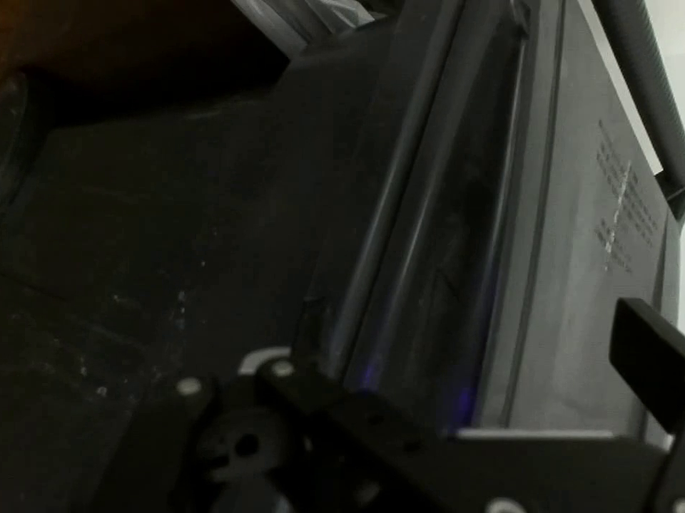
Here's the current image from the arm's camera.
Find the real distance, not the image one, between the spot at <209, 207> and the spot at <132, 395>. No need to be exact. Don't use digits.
twelve centimetres
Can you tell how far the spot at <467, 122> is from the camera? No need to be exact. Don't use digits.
twenty-three centimetres
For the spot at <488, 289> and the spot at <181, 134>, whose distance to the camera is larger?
the spot at <181, 134>
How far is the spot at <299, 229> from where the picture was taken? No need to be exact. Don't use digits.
twenty-seven centimetres
